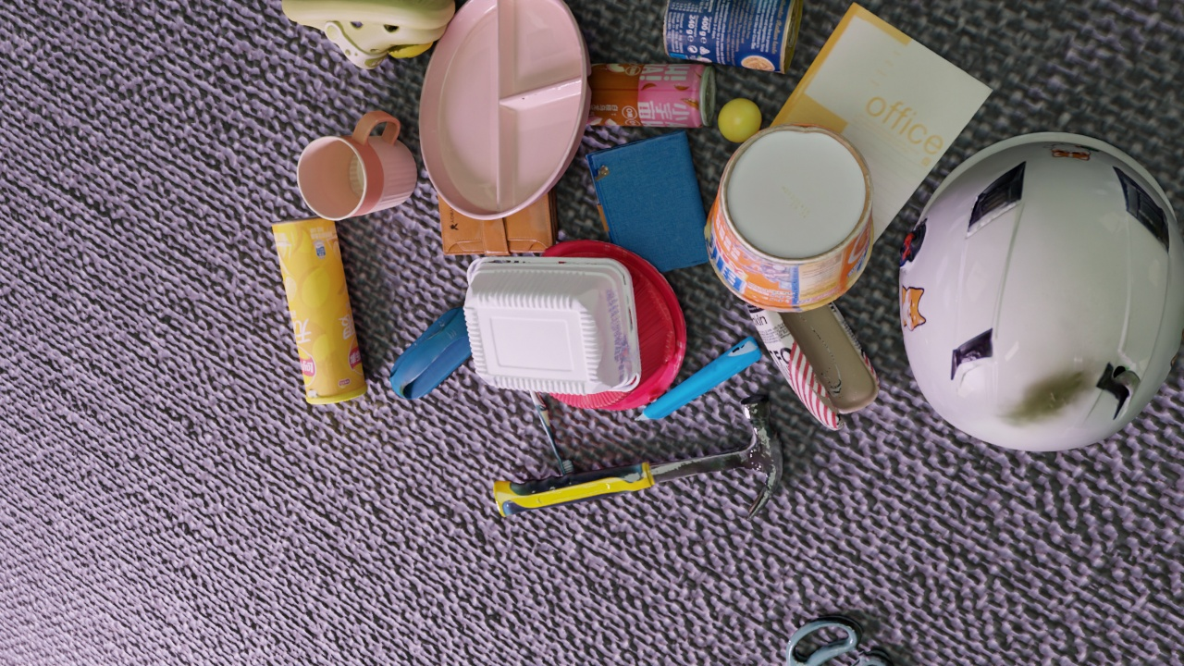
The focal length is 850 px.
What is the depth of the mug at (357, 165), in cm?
89.3
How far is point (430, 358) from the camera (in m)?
0.92
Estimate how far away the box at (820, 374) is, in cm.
81.3
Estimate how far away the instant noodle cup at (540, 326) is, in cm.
80.8
